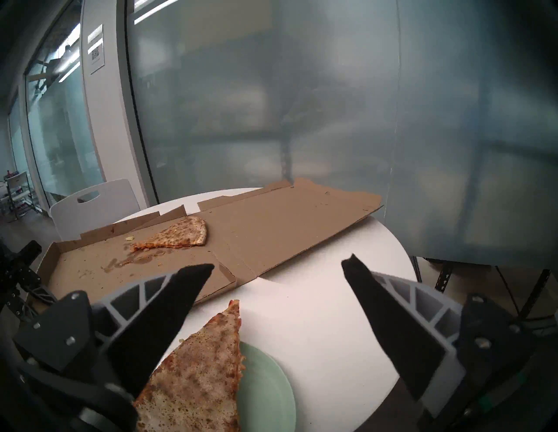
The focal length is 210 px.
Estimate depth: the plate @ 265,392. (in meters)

0.212

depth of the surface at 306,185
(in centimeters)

85.3

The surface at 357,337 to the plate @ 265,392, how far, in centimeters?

14.6

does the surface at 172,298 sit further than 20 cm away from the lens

No.

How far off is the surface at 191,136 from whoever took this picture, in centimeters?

107.4

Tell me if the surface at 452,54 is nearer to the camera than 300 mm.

No.

